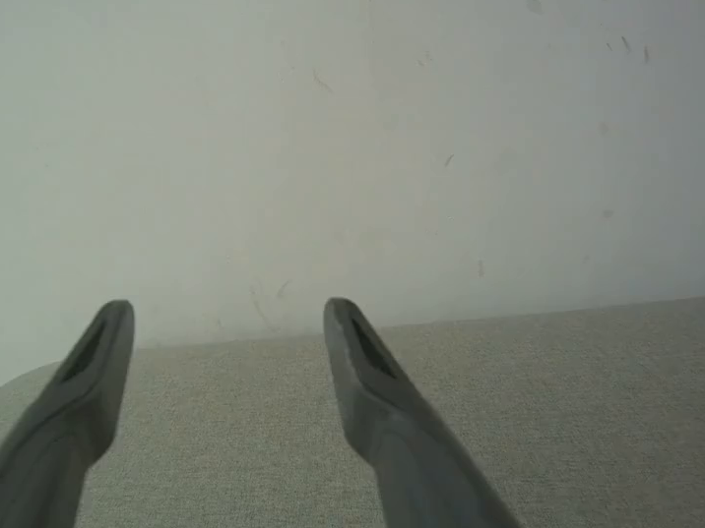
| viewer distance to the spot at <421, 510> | 0.067m |
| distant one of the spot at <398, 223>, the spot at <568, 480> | the spot at <398, 223> |
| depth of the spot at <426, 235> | 0.557m |
